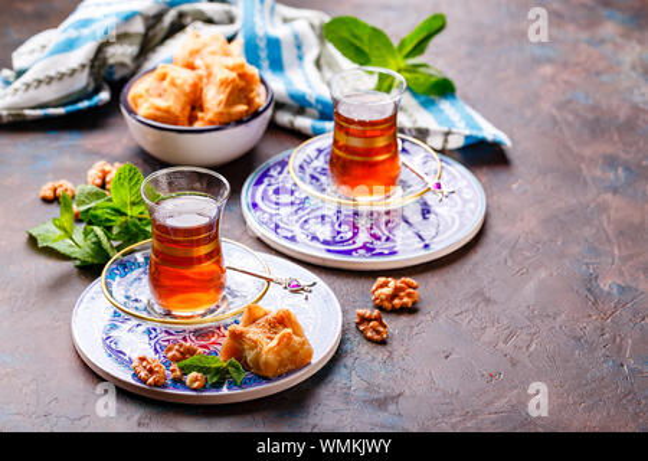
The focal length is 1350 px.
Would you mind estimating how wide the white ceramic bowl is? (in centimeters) roughly 10.6 centimetres
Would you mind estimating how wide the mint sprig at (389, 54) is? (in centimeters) roughly 7.9 centimetres
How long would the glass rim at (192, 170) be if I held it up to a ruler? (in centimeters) roughly 5.9 centimetres
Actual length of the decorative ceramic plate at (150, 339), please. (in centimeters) roughly 17.3 centimetres
